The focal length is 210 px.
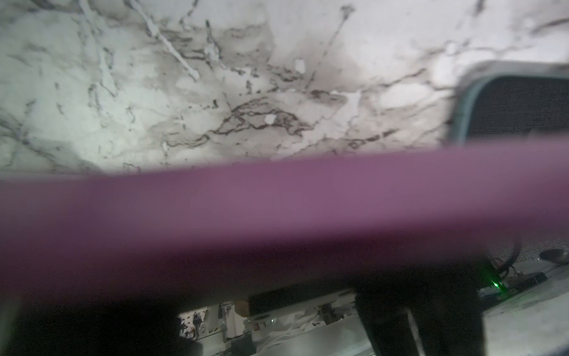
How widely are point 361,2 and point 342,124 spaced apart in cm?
4.3

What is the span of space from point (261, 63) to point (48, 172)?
121 mm

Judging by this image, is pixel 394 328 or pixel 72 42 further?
pixel 72 42

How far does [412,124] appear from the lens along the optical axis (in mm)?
87

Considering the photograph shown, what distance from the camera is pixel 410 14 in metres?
0.078

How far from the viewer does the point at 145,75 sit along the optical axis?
0.325 ft

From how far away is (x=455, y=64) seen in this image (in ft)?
0.260

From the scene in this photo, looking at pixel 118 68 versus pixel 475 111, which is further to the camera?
pixel 118 68

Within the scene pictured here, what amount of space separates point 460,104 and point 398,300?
0.078 m

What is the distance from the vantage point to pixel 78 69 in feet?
0.337

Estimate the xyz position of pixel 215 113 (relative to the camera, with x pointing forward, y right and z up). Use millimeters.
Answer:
(99, -30, 27)

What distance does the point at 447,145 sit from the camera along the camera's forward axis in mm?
87

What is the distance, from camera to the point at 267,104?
9.4 centimetres

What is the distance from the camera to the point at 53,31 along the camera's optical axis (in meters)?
0.100

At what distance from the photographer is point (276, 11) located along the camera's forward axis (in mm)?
85

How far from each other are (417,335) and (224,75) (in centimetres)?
12.0

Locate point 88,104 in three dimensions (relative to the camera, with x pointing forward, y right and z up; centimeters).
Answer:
(10.6, -8.9, 3.1)

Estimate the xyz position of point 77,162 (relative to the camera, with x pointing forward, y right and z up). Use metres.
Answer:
(0.115, -0.102, 0.007)

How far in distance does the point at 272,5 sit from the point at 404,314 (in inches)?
4.75

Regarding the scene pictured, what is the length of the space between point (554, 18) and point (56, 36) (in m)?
0.198

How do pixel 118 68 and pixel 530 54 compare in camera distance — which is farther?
pixel 118 68
